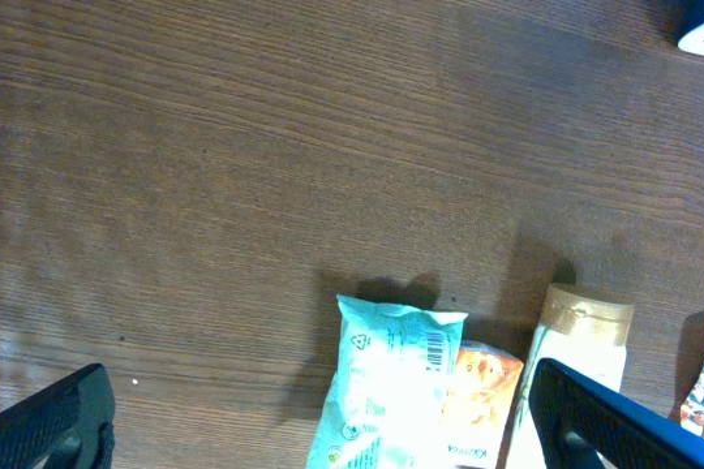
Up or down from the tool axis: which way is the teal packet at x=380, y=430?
You'd move down.
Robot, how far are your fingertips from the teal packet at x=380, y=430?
I'd put it at 177 millimeters.
